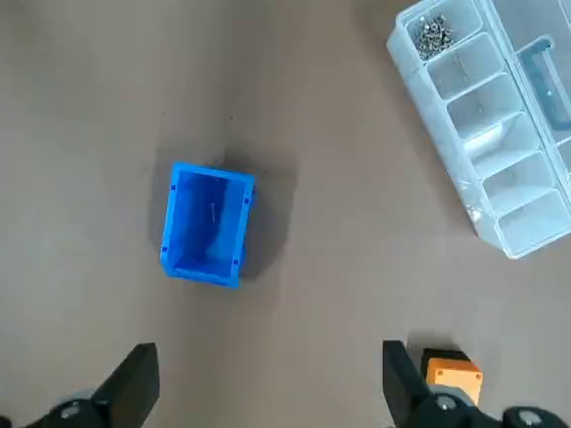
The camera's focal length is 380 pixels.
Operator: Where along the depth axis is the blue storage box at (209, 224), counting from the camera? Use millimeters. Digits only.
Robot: 611
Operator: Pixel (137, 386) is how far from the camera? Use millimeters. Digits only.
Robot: 122
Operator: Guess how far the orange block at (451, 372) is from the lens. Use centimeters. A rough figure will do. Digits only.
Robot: 56
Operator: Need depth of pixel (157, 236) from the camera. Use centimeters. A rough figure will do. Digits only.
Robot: 62
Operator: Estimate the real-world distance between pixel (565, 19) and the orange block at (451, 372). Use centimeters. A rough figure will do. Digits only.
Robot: 52
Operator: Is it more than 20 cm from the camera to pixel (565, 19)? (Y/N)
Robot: Y
